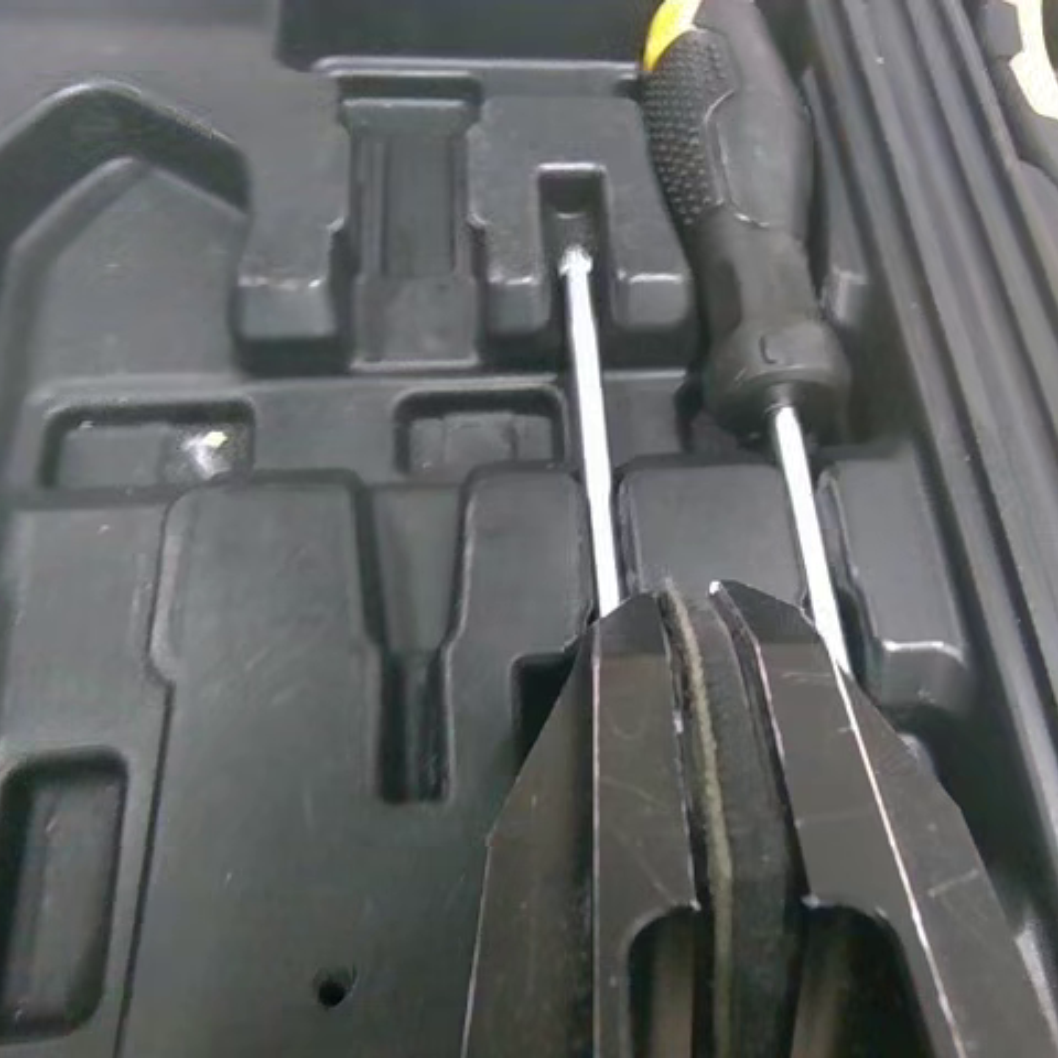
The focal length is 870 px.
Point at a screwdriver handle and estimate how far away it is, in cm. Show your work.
Position in the image: (726, 115)
Opposite edges: (678, 228), (807, 208)
Span in pixels = √((807 − 678)² + (228 − 208)²) = 131 px
True span ≈ 1.8 cm
Distance = focal length × true span / span in pixels = 870 × 1.8 / 131 = 12.0 cm
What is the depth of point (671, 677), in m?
0.07
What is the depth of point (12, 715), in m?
0.09
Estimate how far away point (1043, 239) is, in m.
0.11
